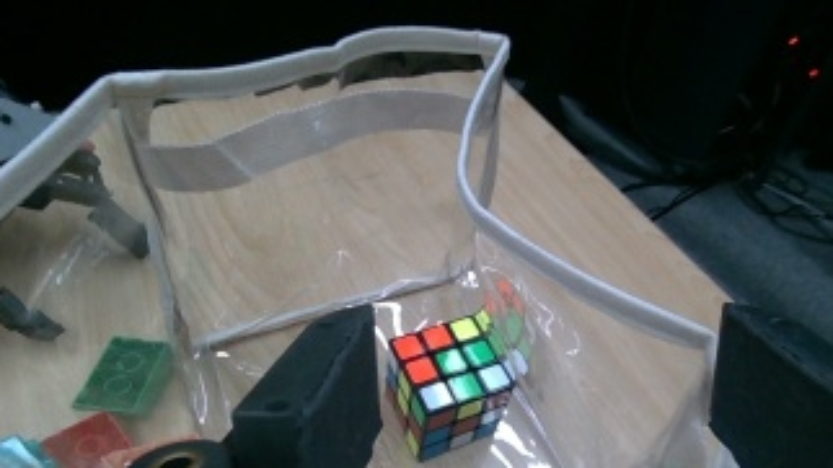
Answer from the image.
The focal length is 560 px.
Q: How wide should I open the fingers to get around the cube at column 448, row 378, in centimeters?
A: The cube at column 448, row 378: about 7.0 centimeters.
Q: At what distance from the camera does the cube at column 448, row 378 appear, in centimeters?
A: Estimated at 31.5 centimeters.
